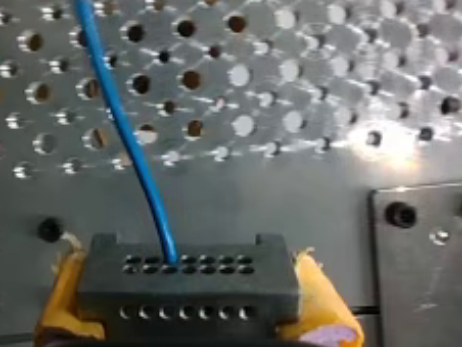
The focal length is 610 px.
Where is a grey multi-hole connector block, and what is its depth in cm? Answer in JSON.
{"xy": [219, 294], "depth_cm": 11.2}
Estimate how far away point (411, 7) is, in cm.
23.7
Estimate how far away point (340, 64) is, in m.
0.241
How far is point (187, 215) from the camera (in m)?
0.248
